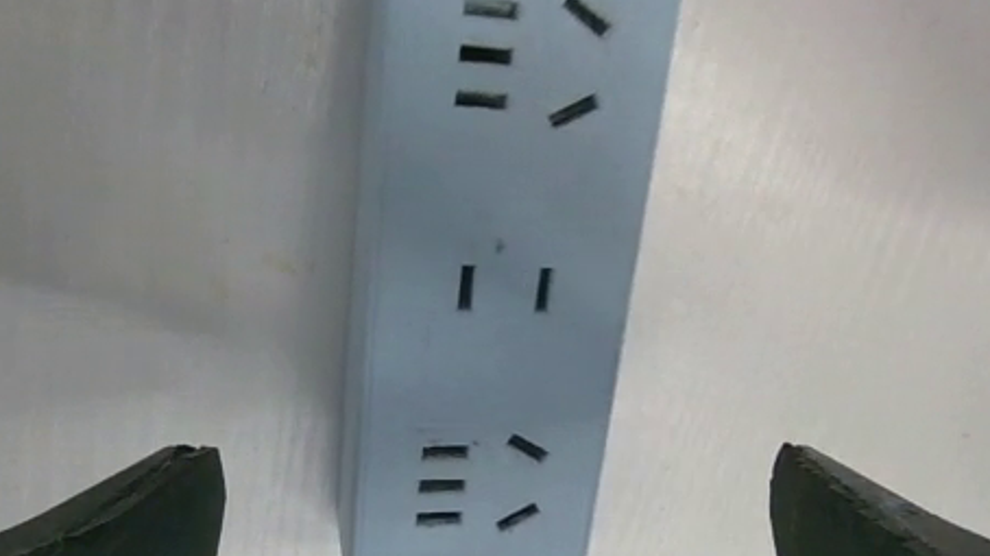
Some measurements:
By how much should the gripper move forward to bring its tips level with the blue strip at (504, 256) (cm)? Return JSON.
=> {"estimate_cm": 3.1}
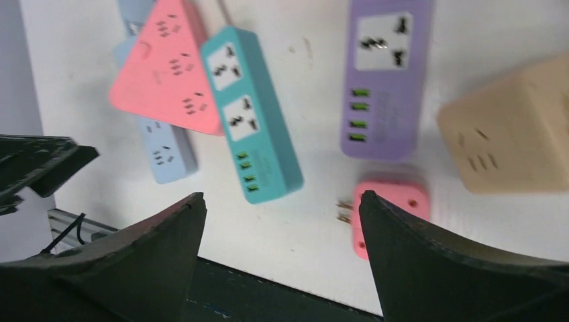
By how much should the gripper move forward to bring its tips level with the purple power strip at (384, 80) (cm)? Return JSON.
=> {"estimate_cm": 8.7}
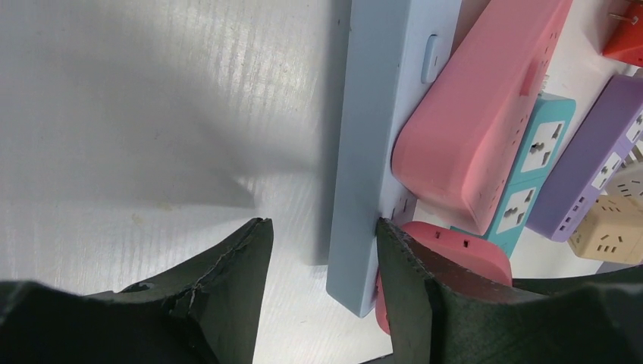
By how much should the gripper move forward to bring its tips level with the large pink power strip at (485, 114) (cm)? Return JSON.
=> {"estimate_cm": 2.2}
